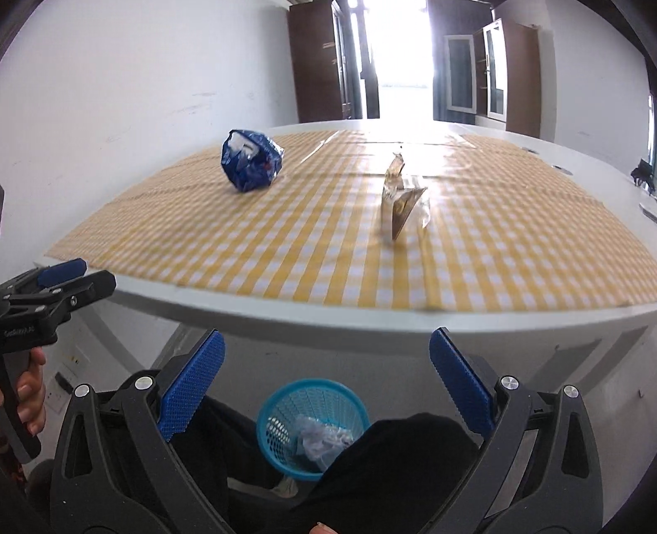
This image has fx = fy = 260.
the spot at [201, 149] distance to camera: 97 centimeters.
the spot at [360, 101] distance to camera: 285 centimeters.
the spot at [220, 410] distance to camera: 46 centimeters.
the spot at [363, 115] distance to camera: 299 centimeters.
the spot at [160, 161] distance to camera: 84 centimeters.
the spot at [175, 108] distance to camera: 84 centimeters.
Euclidean the spot at [363, 115]–the spot at [175, 108]: 279 centimeters.
